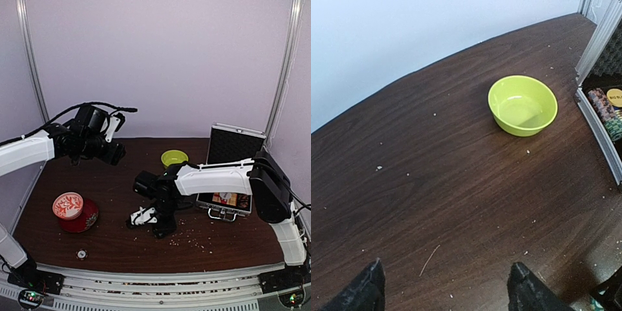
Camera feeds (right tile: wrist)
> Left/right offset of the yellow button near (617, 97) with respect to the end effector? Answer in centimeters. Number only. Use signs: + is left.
-33
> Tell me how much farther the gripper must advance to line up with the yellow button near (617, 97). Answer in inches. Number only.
11
